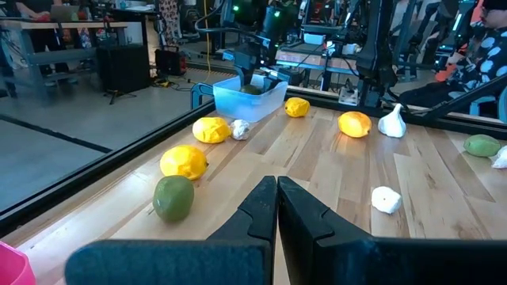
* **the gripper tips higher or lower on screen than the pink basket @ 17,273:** Higher
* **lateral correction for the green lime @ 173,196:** Left
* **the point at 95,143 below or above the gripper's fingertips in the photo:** Above
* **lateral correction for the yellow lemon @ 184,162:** Left
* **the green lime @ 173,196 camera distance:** 0.286 m
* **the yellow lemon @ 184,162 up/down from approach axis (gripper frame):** Down: 0.085 m
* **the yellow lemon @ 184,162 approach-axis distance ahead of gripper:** 0.219 m
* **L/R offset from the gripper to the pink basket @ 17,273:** Left: 0.172 m
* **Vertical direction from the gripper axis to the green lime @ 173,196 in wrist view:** Down
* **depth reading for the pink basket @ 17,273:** 0.173 m
